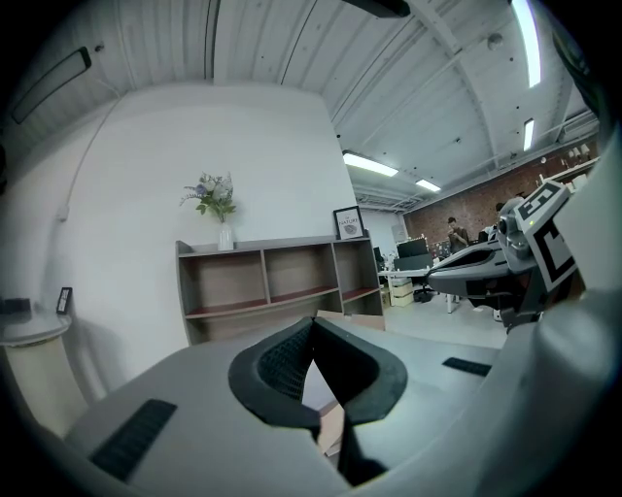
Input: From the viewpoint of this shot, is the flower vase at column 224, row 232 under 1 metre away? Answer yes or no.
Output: yes
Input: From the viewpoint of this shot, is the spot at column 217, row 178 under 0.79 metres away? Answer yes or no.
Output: yes
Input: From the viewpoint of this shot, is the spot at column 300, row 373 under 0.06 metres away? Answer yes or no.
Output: no
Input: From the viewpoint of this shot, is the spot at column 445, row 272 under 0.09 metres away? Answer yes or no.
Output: no
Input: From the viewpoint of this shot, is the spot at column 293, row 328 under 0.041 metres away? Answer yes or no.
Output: no
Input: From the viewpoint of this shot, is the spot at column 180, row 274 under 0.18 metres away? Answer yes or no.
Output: no
